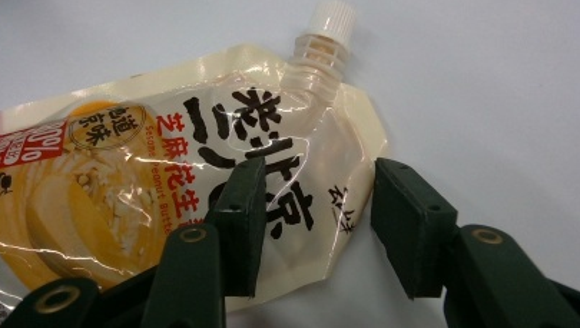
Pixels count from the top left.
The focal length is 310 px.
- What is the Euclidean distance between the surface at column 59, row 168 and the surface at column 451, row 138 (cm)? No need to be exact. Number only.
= 14
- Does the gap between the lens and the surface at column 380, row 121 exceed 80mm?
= Yes.
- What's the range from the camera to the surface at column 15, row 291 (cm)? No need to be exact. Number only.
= 9
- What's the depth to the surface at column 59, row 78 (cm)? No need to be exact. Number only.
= 13
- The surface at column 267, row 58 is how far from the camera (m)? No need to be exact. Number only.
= 0.12
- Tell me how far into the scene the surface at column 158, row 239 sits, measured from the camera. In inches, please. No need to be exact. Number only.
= 4
